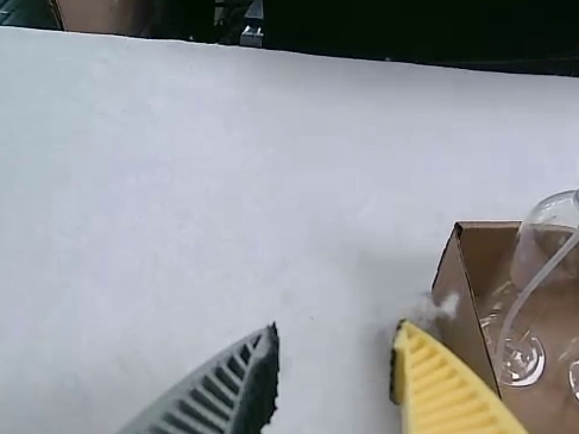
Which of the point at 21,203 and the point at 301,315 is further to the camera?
the point at 21,203

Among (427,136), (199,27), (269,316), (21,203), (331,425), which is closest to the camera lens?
(331,425)

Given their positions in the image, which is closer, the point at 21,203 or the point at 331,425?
the point at 331,425

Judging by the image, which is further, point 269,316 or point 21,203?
point 21,203

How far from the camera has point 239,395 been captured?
0.101 metres

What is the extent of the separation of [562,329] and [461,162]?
137 millimetres

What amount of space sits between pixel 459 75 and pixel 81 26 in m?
0.909

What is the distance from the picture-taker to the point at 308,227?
12.18 inches

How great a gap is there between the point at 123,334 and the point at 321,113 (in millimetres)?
209

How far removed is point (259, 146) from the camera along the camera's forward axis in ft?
1.180

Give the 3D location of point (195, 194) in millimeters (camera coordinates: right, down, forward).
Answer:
(-56, -13, 325)

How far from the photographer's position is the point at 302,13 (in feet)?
2.030

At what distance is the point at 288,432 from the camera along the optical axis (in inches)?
8.89

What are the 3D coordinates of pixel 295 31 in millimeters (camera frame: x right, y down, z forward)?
(7, -218, 641)

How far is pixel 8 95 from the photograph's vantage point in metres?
0.390

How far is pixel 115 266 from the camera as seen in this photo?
0.937 ft

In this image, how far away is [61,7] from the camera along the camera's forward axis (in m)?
1.032

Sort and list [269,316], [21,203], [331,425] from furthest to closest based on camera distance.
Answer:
[21,203], [269,316], [331,425]

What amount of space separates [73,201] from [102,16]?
38.58 inches

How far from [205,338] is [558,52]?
51.6 centimetres

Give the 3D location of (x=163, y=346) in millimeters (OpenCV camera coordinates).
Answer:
(-59, 61, 253)

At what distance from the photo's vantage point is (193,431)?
91 millimetres

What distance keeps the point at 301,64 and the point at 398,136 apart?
4.34 inches
